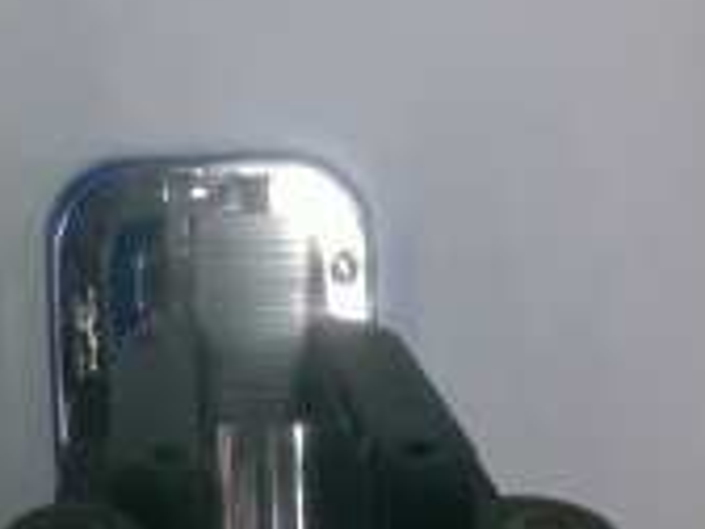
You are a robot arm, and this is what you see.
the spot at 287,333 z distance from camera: 11.6 cm
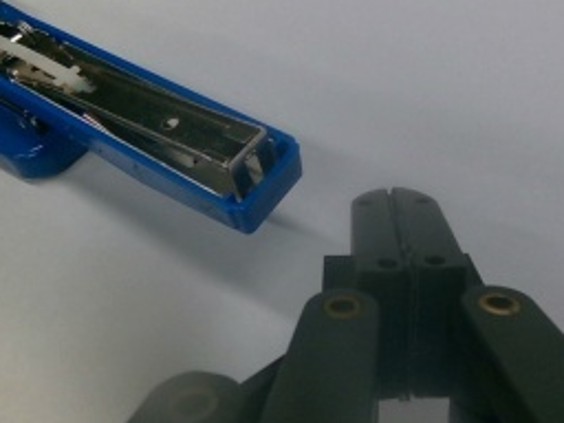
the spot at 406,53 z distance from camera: 17.7 cm
